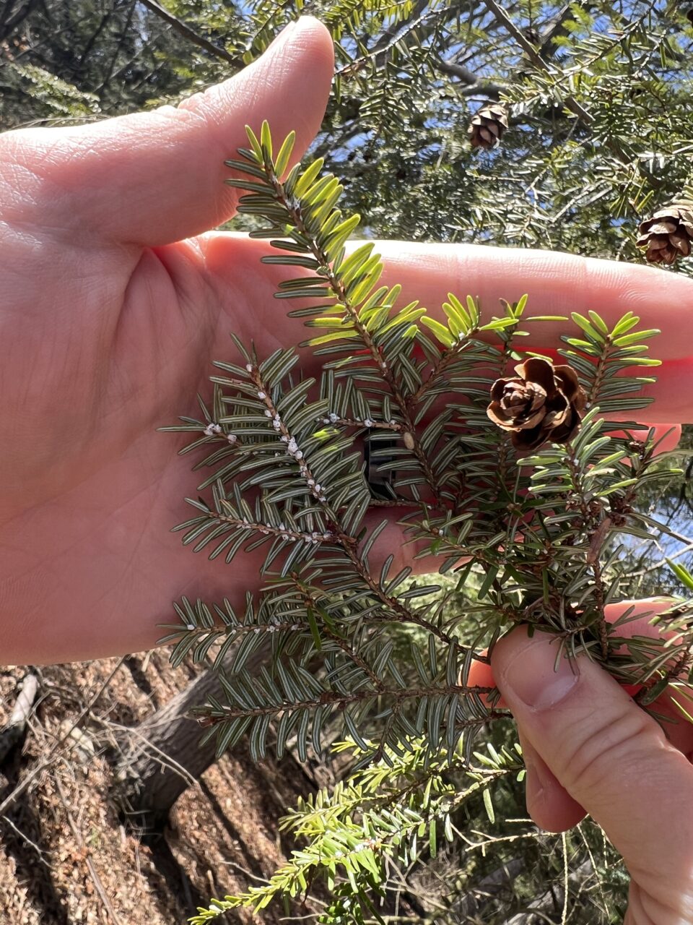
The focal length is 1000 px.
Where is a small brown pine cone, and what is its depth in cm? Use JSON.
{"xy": [538, 403], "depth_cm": 18.0}
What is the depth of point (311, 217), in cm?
18.7
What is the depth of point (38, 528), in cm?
25.2
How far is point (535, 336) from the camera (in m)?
0.217
